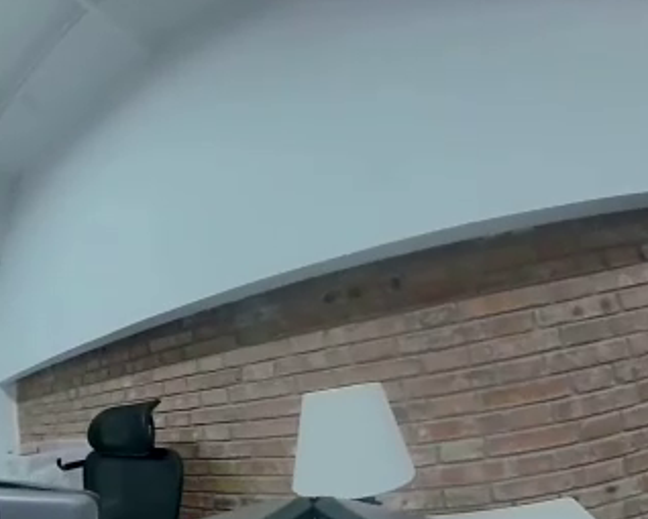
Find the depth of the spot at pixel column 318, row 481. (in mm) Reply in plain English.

Depth: 388mm.

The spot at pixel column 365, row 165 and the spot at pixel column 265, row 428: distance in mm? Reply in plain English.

I'd say 789mm.

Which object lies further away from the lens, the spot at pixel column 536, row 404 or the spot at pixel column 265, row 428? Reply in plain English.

My answer is the spot at pixel column 265, row 428.

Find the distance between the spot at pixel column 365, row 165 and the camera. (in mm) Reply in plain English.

About 834mm.

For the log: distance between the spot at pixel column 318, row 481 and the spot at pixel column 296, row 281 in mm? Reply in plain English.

Roughly 556mm in a straight line.

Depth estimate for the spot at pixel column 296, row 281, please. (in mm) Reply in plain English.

That's 867mm.

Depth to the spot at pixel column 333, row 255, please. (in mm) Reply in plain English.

Roughly 771mm from the viewpoint.

